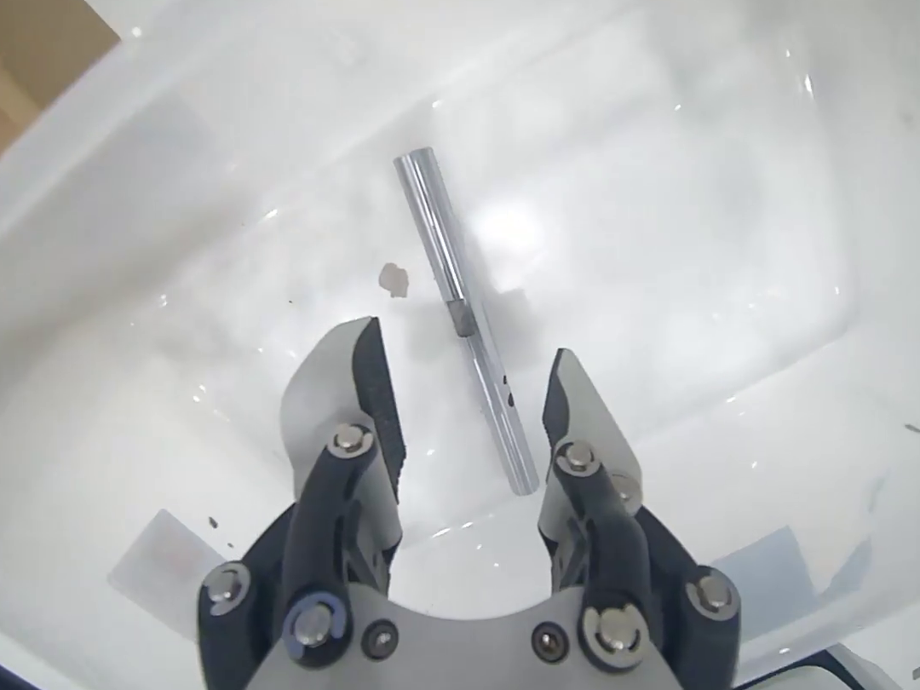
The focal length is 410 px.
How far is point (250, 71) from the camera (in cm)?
13.1
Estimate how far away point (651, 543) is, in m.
0.078
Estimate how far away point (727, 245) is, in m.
0.161
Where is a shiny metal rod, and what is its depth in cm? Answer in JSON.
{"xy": [420, 175], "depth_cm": 14.3}
